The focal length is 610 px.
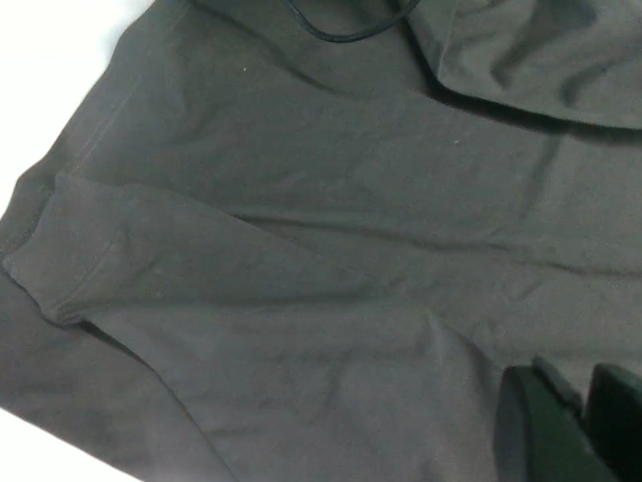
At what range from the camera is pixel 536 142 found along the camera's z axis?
41.7cm

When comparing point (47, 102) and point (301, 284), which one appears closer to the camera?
point (301, 284)

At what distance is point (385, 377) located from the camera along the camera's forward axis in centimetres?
38.5

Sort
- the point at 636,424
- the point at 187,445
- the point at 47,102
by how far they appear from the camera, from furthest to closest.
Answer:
1. the point at 47,102
2. the point at 187,445
3. the point at 636,424

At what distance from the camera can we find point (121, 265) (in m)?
0.429

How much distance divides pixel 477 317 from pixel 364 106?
17.2cm

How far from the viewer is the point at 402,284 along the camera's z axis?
15.83 inches

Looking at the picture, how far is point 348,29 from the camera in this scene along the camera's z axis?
0.462 m

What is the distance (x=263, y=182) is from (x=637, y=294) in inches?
10.23

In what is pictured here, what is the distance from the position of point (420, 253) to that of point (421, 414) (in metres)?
0.104

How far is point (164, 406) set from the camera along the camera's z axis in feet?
1.314

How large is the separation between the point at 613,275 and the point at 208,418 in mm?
276

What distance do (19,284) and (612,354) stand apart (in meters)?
0.402

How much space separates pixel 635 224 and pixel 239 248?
10.42 inches

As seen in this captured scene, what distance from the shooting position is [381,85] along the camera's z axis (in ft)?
1.462

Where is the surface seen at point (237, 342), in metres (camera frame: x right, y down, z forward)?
(-0.055, 0.067, 0.403)

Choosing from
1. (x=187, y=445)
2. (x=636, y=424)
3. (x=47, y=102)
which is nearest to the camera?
(x=636, y=424)

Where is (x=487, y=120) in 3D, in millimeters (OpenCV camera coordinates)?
(118, -85, 427)

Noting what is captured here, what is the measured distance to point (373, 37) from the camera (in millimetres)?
457

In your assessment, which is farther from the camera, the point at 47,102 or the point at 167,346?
the point at 47,102

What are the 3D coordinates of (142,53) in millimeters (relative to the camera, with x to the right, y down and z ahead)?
(-138, -145, 479)

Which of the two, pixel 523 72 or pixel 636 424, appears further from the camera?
pixel 523 72

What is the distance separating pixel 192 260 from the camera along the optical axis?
16.70 inches
